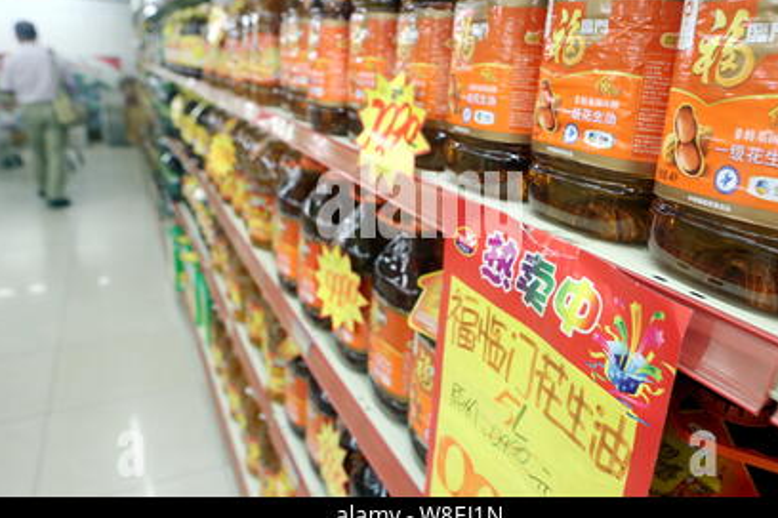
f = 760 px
Input: Looking at the picture, what's the actual width of the handwritten price sign @ (548, 372)?
A. 20.0 cm
B. 30.3 cm
Output: A. 20.0 cm
Input: What's the real length of the orange promotional tag @ (391, 130), longest dimension?
A. 53.9 cm
B. 25.4 cm
C. 12.0 cm
Output: C. 12.0 cm
Input: Range to the handwritten price sign @ (548, 372)?
A. 105.4 cm
B. 37.5 cm
C. 176.8 cm
D. 62.9 cm
Output: D. 62.9 cm
